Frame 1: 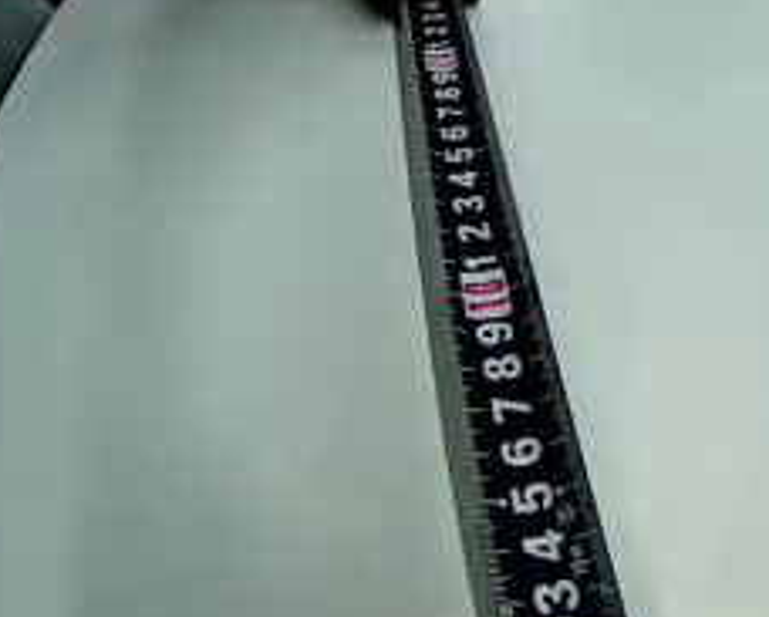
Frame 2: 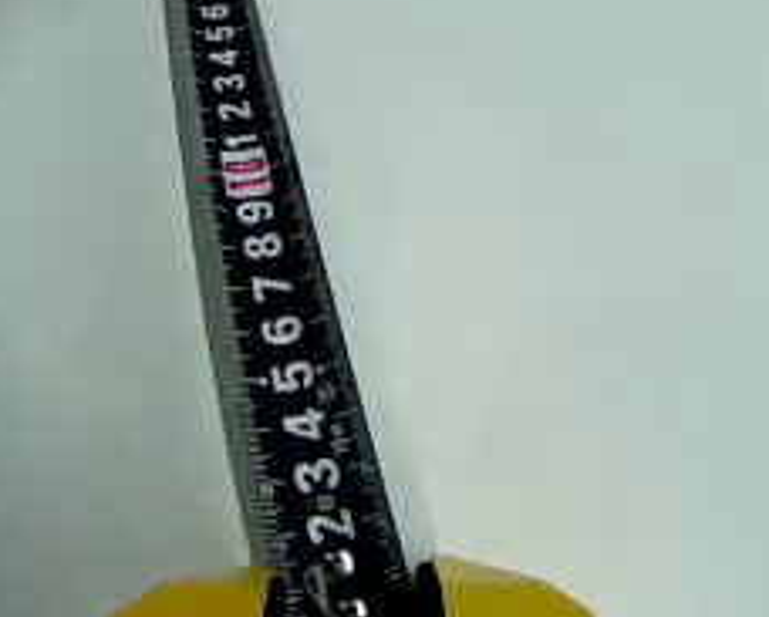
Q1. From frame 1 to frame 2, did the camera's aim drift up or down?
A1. down

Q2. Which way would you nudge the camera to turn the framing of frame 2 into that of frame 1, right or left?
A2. left

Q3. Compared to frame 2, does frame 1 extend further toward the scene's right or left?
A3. left

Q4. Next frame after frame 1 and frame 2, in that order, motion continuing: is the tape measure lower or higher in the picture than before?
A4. higher

